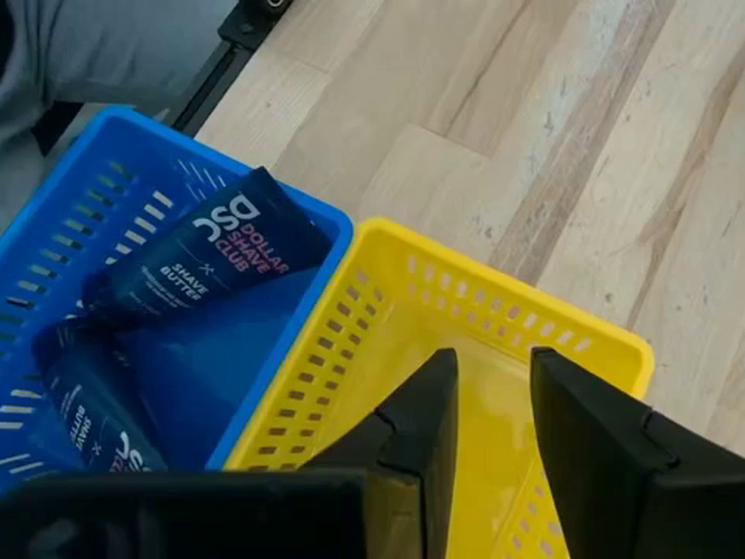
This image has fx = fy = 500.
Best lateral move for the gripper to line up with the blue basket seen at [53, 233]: left.
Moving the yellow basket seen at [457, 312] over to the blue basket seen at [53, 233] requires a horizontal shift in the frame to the left.
